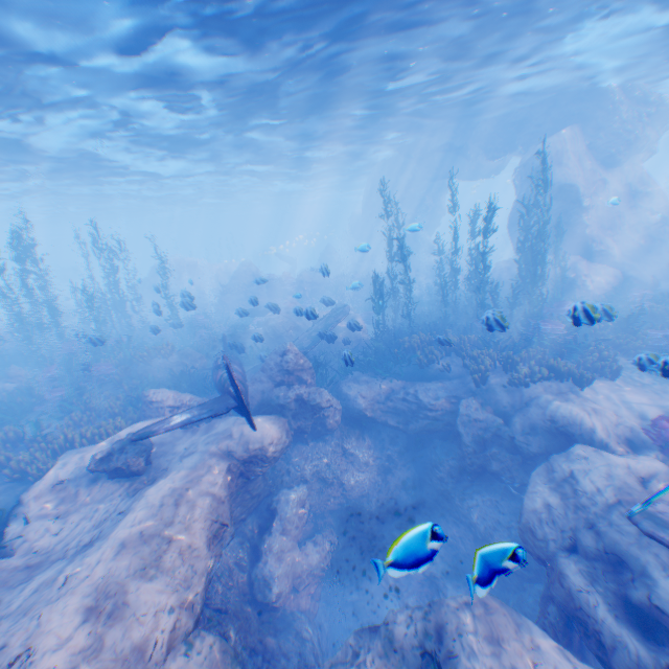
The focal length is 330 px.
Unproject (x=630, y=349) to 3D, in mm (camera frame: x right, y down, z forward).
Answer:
(11891, 608, 13422)

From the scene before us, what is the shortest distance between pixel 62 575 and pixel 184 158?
26.6 metres

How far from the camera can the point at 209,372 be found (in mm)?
17375

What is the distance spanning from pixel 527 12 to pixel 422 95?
7.00m

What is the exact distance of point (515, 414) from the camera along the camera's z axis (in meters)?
11.0

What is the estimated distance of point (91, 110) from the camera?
15.3 m

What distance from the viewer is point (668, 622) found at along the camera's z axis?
5539 mm

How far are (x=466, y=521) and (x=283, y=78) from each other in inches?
746

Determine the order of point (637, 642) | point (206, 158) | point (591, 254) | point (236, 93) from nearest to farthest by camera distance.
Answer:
1. point (637, 642)
2. point (236, 93)
3. point (591, 254)
4. point (206, 158)

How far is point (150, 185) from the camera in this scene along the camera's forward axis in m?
33.3

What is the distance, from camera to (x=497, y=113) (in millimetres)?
22875

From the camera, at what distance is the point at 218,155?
25.2 metres

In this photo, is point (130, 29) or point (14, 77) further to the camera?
point (14, 77)

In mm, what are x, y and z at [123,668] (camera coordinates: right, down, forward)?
(-3171, 5027, 5035)

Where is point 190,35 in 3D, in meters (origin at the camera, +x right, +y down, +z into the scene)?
(-4.64, -9.66, 10.79)

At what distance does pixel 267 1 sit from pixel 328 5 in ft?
6.15

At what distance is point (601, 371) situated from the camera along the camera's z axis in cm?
1198

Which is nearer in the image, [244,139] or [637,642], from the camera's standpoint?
[637,642]

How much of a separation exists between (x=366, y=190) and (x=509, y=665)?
129 feet

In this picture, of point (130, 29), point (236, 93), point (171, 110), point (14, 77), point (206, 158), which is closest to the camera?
point (130, 29)

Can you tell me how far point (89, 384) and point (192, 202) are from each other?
1550 inches

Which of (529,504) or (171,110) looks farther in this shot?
(171,110)

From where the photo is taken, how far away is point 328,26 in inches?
440
